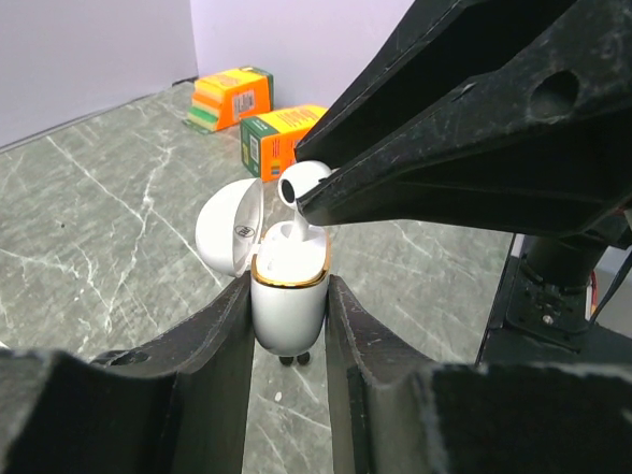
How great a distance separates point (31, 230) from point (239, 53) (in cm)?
55.0

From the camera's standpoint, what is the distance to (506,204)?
0.386ft

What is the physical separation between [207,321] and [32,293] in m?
0.41

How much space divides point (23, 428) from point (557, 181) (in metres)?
0.11

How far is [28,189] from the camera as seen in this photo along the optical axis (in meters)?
0.55

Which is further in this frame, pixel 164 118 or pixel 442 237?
pixel 164 118

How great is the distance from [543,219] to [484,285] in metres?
0.36

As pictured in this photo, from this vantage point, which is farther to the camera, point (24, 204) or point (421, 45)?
point (24, 204)

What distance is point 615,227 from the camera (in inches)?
14.27

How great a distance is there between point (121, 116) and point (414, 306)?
0.62 meters

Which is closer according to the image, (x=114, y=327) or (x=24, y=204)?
(x=114, y=327)

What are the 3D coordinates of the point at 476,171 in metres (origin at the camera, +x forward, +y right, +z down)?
(0.102, 0.039, -0.016)

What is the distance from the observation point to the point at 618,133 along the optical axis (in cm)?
8.7

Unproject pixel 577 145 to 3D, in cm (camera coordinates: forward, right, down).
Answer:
(9.5, 5.9, -2.1)

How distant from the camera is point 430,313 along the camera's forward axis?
42.1cm

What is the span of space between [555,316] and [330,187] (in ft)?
1.25

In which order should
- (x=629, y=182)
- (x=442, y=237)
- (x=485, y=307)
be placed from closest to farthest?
1. (x=629, y=182)
2. (x=485, y=307)
3. (x=442, y=237)

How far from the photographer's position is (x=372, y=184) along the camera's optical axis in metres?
0.11

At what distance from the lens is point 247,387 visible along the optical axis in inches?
5.01

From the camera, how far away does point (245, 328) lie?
0.12 m

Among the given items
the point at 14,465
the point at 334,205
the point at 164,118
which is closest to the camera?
the point at 14,465

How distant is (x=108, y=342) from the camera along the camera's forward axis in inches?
14.68

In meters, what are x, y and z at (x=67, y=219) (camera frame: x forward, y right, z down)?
(0.505, -0.304, -0.021)
